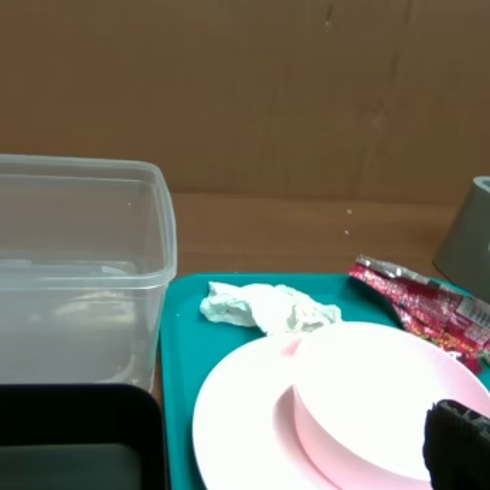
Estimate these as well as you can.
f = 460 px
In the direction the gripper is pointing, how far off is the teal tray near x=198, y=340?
9.0 inches

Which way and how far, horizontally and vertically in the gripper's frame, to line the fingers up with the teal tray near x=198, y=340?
left 0.3 inches; down 5.8 inches

